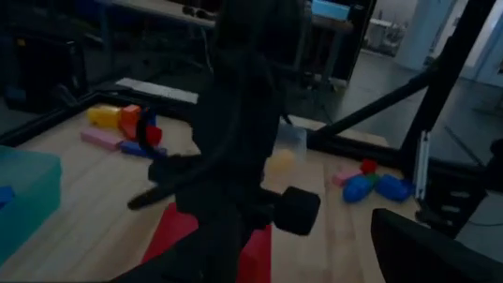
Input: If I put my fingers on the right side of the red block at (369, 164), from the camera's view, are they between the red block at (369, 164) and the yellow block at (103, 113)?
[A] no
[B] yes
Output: A
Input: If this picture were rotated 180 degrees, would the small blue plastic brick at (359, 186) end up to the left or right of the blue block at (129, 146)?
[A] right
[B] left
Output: B
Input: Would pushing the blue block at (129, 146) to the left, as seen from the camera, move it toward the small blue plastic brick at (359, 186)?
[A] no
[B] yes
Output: A
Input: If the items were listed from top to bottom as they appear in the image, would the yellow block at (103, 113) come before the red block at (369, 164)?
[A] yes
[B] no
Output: A
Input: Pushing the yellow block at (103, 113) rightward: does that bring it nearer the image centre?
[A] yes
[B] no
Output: A
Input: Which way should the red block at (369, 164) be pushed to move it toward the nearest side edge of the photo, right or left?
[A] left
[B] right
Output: B
